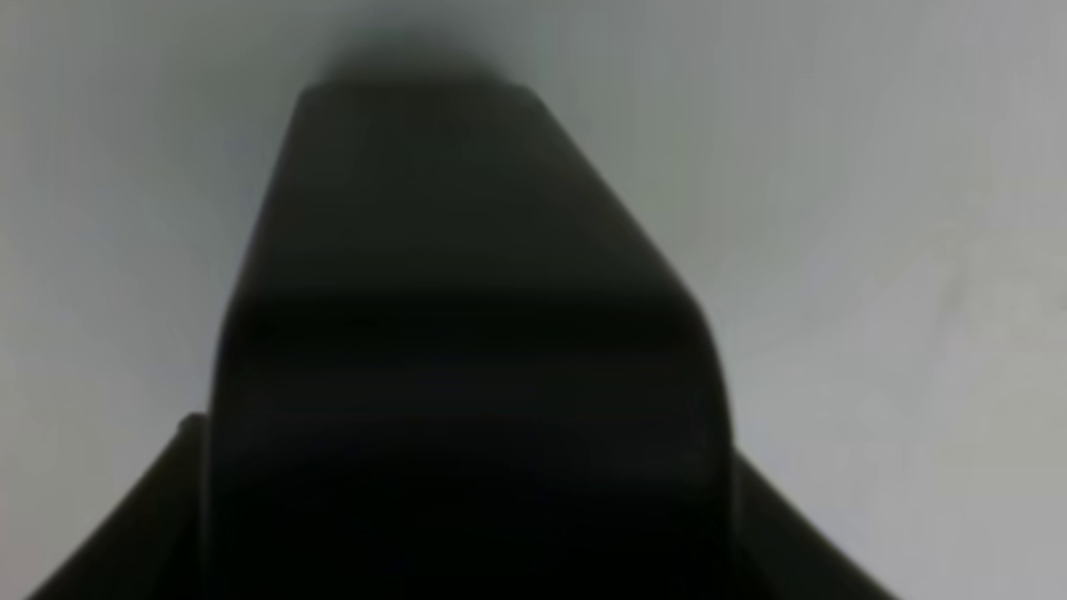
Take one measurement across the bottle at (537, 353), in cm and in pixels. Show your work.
Real size ≈ 3.3 cm
Opposite edges: (220, 353), (714, 353)
Size in pixels = 714 - 220 = 494 px
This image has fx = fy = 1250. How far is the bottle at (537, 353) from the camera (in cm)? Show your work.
Distance = focal length · real size / size in pixels = 1250 · 3.3 / 494 = 8.4 cm
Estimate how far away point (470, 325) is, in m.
0.08
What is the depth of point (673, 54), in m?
0.17
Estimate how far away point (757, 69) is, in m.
0.17
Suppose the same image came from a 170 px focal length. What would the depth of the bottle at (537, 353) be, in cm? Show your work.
Distance = focal length · real size / size in pixels = 170 · 3.3 / 494 = 1.1 cm
